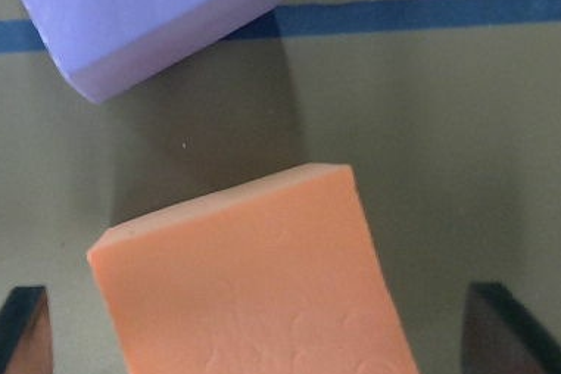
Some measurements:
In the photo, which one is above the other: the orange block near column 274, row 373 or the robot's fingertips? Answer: the robot's fingertips
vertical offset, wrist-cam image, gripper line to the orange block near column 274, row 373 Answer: down: 0.8 cm
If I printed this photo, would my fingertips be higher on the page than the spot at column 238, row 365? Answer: yes
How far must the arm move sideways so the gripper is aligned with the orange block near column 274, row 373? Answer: right: 0.3 cm
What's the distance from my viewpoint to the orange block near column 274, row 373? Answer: 14.5 cm
